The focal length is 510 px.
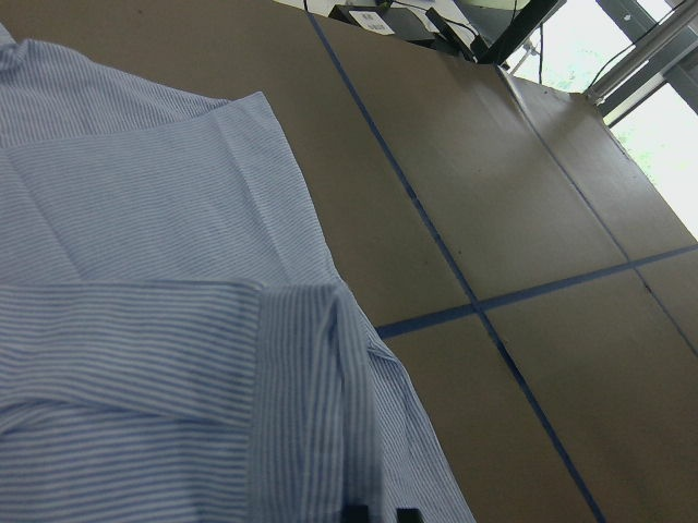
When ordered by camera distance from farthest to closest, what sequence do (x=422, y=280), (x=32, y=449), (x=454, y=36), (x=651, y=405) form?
(x=454, y=36), (x=651, y=405), (x=422, y=280), (x=32, y=449)

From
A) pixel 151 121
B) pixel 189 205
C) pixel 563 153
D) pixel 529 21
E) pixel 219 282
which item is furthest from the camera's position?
pixel 529 21

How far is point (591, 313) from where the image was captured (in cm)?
57.0

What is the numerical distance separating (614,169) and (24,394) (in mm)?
1008

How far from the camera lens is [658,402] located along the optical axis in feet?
1.780

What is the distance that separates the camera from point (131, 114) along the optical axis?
348mm

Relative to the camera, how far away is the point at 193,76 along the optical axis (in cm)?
41.0

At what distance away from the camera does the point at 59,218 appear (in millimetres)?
276

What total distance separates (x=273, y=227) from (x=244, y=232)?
0.022 meters

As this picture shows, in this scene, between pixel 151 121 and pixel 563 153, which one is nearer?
pixel 151 121

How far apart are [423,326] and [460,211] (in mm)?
179

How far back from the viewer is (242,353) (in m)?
0.227

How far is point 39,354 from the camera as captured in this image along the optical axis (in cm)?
22.2

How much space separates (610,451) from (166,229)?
409 millimetres

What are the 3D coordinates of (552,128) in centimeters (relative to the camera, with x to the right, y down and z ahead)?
(35.1, -23.7, 87.8)

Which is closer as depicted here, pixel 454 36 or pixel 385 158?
pixel 385 158

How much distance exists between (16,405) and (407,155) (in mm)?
420

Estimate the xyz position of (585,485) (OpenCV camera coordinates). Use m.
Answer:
(0.186, 0.175, 0.400)

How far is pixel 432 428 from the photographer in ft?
1.082

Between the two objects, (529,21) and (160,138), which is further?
(529,21)

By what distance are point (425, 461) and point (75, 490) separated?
201 mm

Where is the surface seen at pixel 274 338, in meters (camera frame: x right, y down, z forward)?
(-0.033, 0.032, 0.223)

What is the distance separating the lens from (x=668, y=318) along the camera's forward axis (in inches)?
27.27
